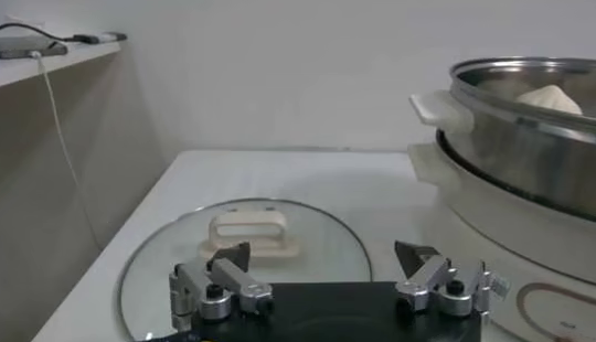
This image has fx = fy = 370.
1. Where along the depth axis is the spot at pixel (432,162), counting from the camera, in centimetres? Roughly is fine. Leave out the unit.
37
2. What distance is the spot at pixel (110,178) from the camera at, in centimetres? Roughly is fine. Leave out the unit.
78
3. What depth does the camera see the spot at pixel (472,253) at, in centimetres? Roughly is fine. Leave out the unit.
34
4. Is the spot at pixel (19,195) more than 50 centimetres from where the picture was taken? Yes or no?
Yes.
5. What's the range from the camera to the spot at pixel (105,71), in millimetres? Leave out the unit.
684
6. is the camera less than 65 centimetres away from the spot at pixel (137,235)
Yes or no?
Yes.
